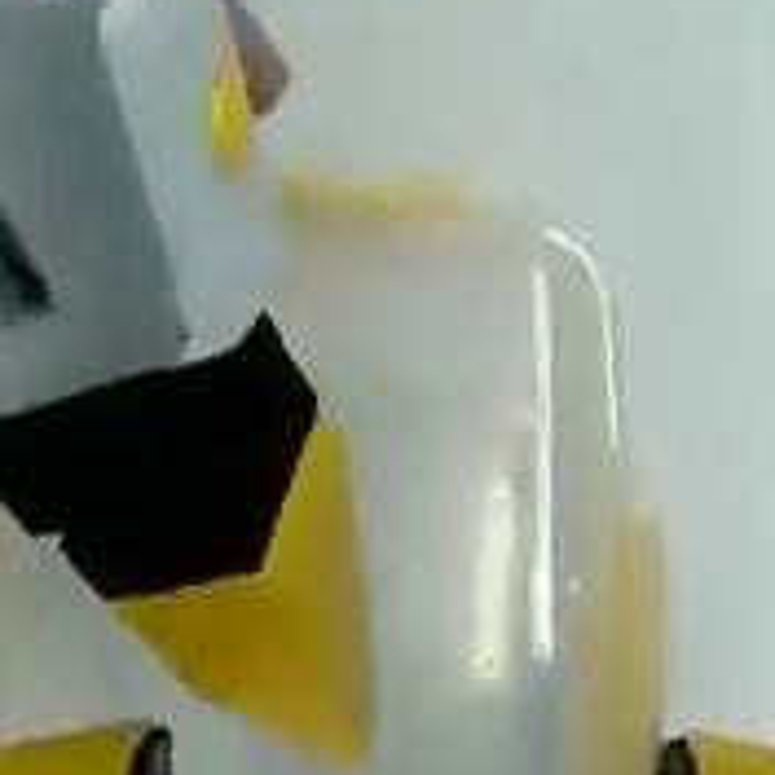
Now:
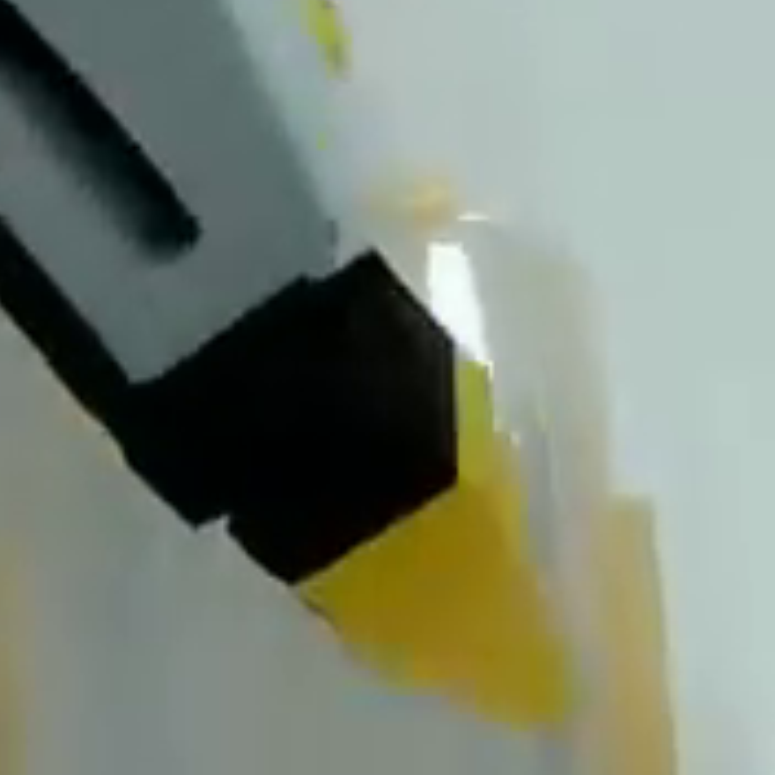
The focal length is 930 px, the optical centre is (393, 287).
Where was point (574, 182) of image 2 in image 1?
[635, 186]
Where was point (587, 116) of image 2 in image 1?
[656, 118]
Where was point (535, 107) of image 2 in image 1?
[602, 105]
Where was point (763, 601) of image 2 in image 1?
out of view
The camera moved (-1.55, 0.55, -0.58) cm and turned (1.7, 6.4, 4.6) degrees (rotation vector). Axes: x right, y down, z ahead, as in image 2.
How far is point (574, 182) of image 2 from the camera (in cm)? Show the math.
Same point in image 1: (635, 186)
Lens distortion: small
Without the rotation = (635, 186) rotated by (-1.7, -6.4, -4.6) degrees = (519, 201)
Shift in x = 519 - 574 = -55 px
Pixels from centre = 519 - 393 = 126 px
Depth = (focal length × move right - pixels from centre × move ahead) / shift = (930 × (-1.55) - 126 × (-0.58)) / (-55) = (-1441.5 - (-73.08)) / (-55) = -1368.42 / (-55) = 24.9 cm
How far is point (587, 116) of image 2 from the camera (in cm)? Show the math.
Same point in image 1: (656, 118)
Lens distortion: too large to triangulate
Estimated depth ≈ 26.5 cm
